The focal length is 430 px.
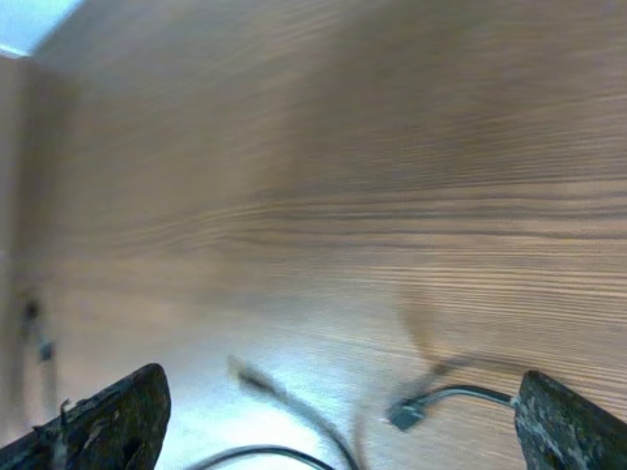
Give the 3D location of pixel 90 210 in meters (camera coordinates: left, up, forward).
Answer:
(0.320, 0.035, 0.637)

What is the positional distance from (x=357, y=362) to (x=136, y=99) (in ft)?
1.494

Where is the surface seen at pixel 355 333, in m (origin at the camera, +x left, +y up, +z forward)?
(-0.030, -0.069, 0.294)

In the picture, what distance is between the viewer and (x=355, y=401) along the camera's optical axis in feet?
0.952

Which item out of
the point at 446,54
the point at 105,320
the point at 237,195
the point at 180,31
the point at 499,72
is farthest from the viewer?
the point at 105,320

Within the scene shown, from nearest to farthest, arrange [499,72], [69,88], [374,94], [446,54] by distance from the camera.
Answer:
[499,72]
[446,54]
[374,94]
[69,88]

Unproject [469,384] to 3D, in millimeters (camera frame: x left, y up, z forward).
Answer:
(-89, -86, 236)

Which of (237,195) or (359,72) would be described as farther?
(237,195)

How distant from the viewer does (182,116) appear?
47.8cm

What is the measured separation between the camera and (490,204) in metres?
0.235

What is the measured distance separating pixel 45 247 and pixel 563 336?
2.674 feet

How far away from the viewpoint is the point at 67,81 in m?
0.749

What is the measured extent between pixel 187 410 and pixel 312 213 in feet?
0.822

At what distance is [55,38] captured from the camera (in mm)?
811

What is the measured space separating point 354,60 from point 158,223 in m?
0.301

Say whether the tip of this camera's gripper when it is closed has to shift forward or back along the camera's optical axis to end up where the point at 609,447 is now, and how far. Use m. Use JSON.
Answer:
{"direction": "back", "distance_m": 0.035}

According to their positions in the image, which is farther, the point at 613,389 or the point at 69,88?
the point at 69,88

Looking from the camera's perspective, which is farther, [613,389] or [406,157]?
[406,157]

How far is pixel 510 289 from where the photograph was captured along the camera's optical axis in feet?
0.735

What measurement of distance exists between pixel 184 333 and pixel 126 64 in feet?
1.256

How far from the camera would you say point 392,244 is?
0.278m

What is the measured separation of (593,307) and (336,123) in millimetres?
210

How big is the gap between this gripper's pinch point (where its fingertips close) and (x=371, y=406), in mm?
206

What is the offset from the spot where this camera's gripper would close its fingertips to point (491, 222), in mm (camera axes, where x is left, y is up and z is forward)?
(-94, 42, 139)

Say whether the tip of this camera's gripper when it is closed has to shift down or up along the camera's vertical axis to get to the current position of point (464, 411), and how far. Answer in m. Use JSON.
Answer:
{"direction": "down", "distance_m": 0.067}

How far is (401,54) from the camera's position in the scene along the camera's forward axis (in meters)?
0.284

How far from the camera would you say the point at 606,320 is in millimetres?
191
